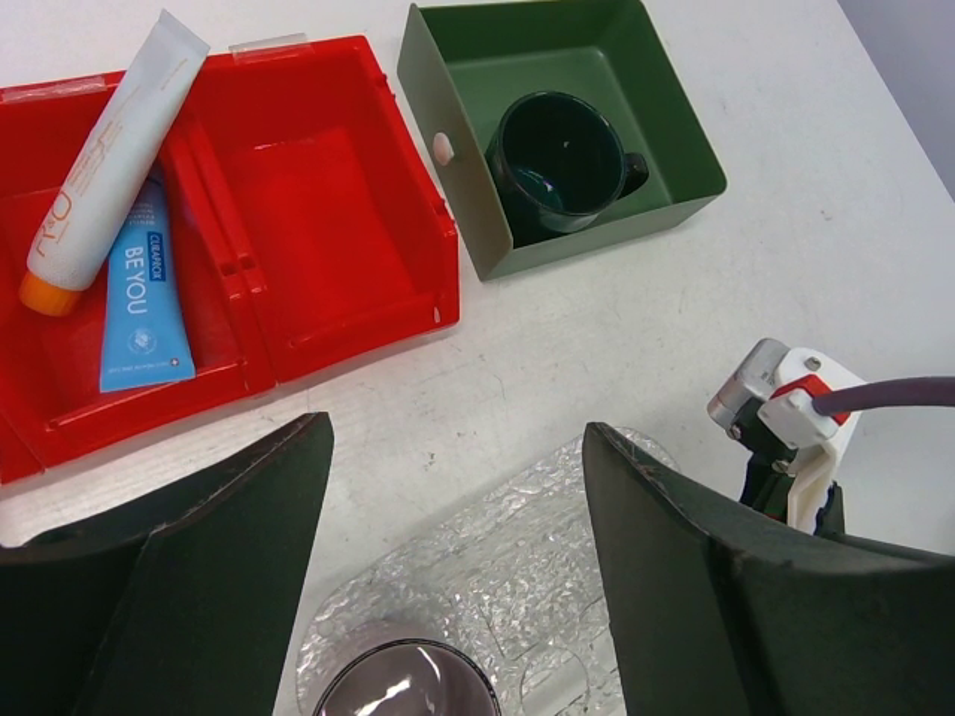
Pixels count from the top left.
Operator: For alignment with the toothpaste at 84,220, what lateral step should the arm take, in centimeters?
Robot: 20 cm left
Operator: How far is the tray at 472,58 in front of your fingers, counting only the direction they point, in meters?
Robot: Approx. 0.40 m
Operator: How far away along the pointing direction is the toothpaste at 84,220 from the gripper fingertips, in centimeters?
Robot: Approx. 16 cm
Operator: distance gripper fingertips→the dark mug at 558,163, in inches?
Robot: Approx. 13 in
